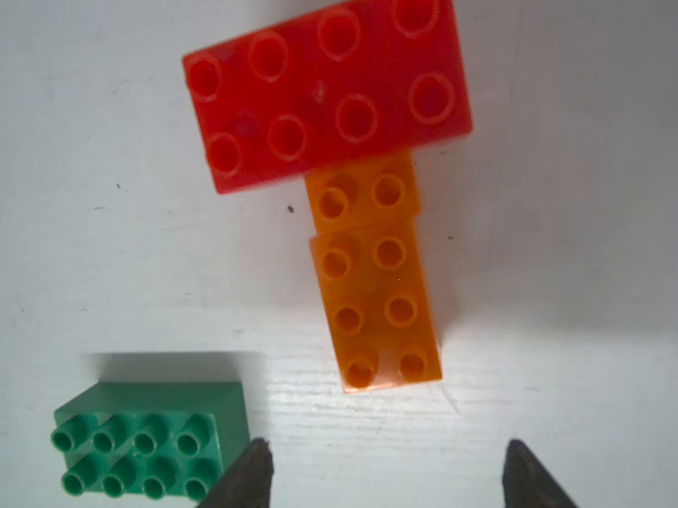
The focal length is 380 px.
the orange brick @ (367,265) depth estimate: 111 mm
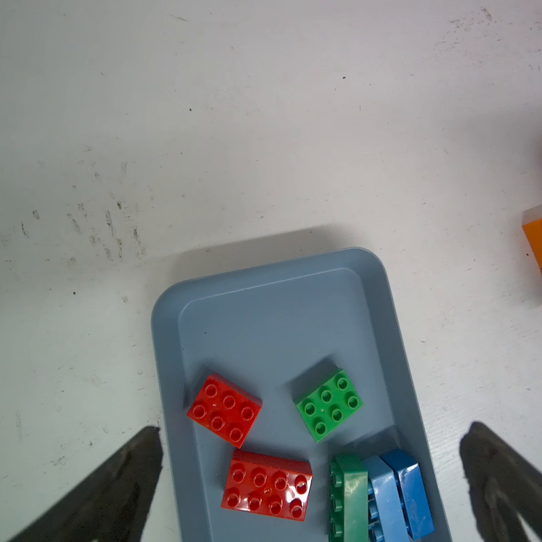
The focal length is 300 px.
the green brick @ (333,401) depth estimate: 248 mm
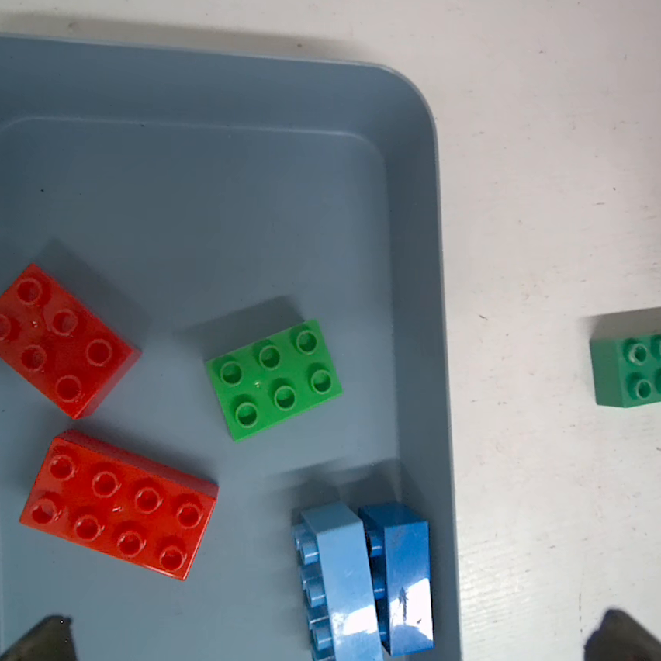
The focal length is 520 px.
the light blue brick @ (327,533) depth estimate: 200 mm
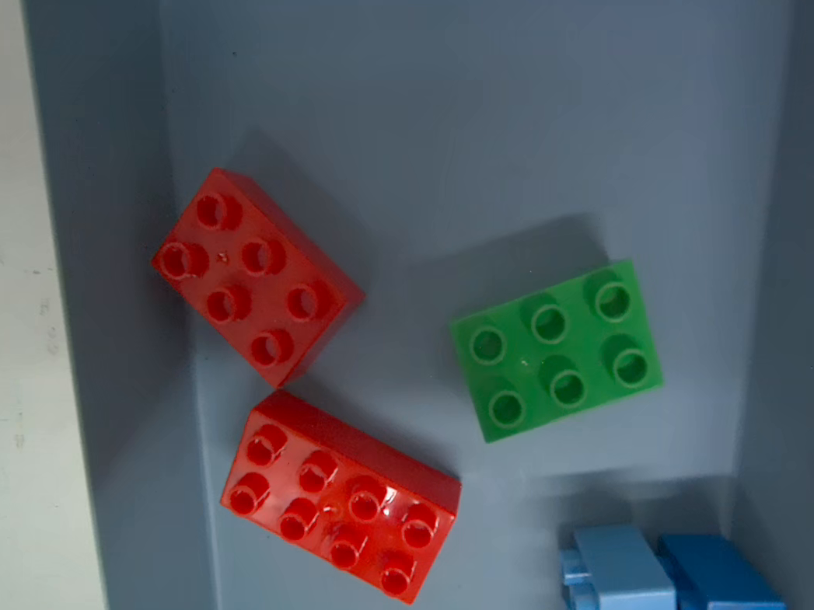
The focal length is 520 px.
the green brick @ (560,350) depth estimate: 132 mm
